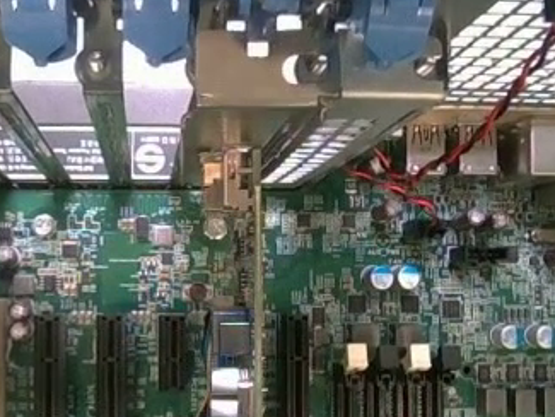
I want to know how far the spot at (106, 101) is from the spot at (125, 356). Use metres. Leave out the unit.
0.114

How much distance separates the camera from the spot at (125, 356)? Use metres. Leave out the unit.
0.219

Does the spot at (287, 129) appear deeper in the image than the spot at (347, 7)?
Yep

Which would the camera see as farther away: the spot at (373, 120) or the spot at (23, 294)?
spot at (23, 294)

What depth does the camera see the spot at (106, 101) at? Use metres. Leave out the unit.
0.131

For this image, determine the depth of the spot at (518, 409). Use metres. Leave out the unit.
0.240

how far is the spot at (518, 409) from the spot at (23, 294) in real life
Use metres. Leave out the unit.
0.174

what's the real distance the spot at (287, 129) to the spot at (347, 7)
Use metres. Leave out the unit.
0.033

